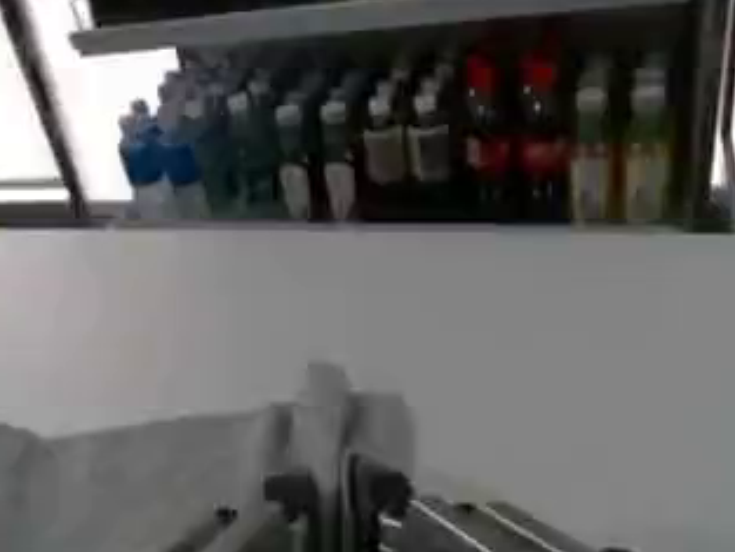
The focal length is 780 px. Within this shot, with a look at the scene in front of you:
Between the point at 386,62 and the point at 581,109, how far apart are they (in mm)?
292

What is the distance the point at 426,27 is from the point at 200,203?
44.1 centimetres

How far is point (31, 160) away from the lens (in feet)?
7.53

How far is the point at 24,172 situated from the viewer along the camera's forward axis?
2.33 m

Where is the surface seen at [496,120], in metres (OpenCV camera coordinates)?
(0.173, -0.208, 1.084)

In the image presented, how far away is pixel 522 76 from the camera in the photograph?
1055mm

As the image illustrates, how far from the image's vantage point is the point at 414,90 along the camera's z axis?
111.4 cm

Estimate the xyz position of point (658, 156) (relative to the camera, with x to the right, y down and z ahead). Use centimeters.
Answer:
(37.6, -15.3, 104.7)

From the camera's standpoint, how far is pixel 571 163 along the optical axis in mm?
1071

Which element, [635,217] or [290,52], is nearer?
[635,217]

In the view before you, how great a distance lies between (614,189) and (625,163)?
4.3 cm

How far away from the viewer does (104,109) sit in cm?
207.8

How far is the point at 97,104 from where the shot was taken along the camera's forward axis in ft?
6.76

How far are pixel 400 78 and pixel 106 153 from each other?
131.0 centimetres

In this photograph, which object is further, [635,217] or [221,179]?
[221,179]

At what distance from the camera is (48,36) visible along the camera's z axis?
1995mm
